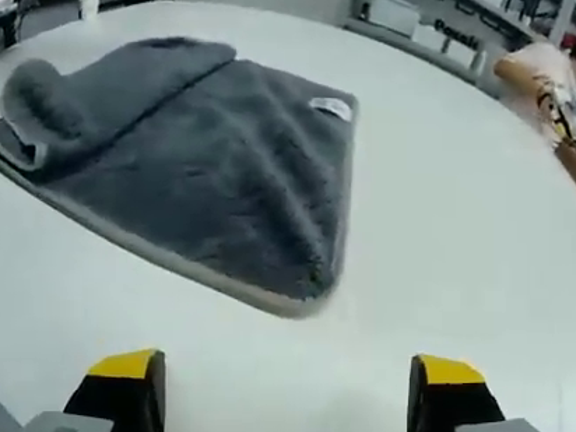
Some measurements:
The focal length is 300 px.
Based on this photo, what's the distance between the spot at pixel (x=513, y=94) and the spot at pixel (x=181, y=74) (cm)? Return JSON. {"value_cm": 135.1}
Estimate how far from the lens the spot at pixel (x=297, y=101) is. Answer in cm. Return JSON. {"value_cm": 32.4}
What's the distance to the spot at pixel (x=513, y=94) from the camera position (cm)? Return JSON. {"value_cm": 94.2}
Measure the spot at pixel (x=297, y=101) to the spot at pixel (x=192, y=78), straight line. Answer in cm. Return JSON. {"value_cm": 13.1}
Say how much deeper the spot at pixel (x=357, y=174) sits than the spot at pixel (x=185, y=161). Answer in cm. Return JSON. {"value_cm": 4.0}
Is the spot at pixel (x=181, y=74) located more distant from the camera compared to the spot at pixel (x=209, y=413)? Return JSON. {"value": true}
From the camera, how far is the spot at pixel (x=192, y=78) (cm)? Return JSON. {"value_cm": 31.7}
